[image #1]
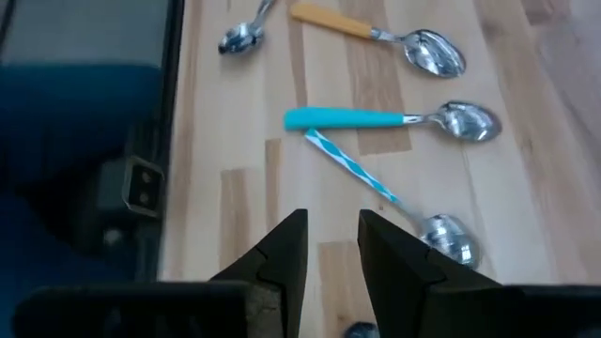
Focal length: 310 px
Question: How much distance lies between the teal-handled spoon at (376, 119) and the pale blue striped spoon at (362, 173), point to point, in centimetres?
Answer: Roughly 5.1 cm.

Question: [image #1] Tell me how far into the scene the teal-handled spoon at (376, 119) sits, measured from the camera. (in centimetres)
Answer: Roughly 27.4 cm.

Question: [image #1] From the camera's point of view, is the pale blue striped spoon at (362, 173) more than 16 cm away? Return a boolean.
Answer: True

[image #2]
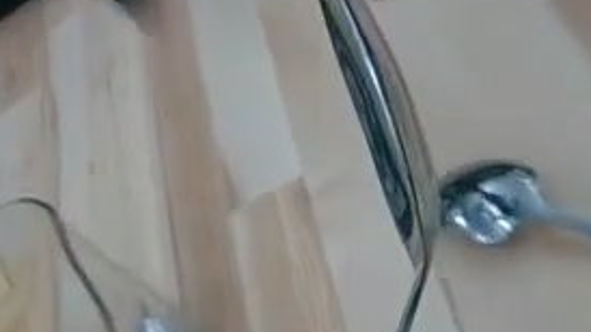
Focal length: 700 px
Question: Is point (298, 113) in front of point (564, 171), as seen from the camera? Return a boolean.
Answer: False

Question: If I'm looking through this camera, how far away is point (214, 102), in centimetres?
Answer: Roughly 39.4 cm.

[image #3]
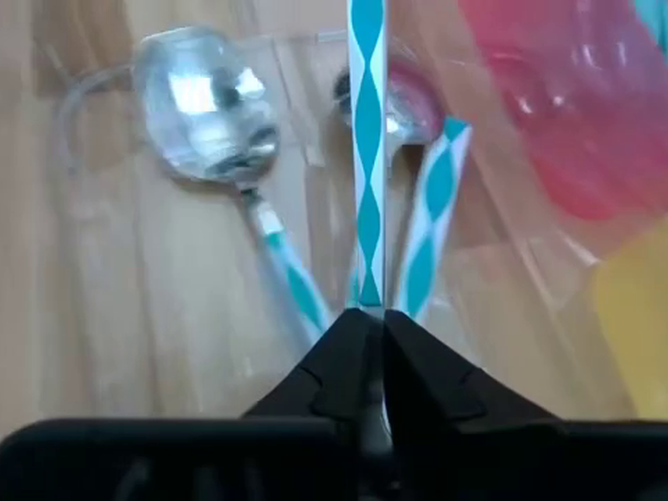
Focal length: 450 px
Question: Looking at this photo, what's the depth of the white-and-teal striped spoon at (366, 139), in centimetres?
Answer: Roughly 11.7 cm.

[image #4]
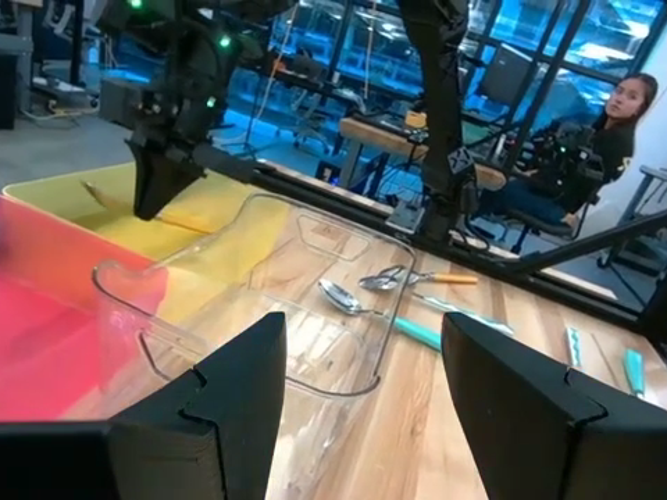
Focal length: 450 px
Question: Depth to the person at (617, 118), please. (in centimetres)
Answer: Roughly 208.5 cm.

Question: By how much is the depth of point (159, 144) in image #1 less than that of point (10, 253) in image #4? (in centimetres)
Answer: 5.9 cm.

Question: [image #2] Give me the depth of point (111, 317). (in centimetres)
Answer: Roughly 34.9 cm.

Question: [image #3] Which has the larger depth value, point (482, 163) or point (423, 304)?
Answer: Point (482, 163).

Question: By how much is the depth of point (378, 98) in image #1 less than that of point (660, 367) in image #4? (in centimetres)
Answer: 32.1 cm.

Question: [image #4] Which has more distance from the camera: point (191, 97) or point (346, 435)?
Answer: Point (191, 97).

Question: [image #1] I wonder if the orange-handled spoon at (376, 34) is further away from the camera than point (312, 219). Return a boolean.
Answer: True

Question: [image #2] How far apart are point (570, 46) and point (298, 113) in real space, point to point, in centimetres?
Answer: Roughly 13.1 cm.

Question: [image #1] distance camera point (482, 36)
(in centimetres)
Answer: Roughly 29.6 cm.

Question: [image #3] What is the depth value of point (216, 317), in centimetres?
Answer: Roughly 14.9 cm.

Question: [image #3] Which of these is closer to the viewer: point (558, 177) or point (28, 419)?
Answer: Point (28, 419).

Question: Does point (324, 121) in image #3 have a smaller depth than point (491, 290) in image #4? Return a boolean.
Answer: True

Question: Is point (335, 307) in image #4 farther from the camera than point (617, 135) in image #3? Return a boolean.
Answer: True

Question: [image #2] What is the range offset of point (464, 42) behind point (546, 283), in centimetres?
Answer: Roughly 7.9 cm.

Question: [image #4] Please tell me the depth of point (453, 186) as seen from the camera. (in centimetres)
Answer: Roughly 71.1 cm.

